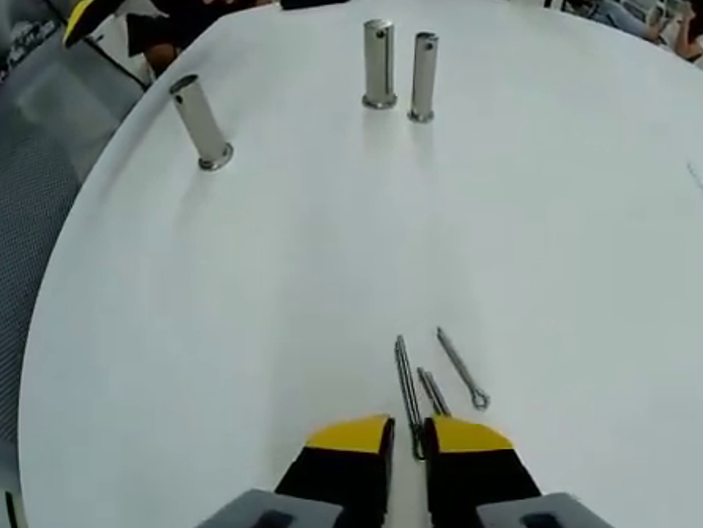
Give a pixel on a cotter pin, and its distance along the optical axis in centimeters.
405,368, 13 cm
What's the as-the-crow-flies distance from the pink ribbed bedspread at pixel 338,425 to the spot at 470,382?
I can't answer that: there isn't a pink ribbed bedspread in the photo.
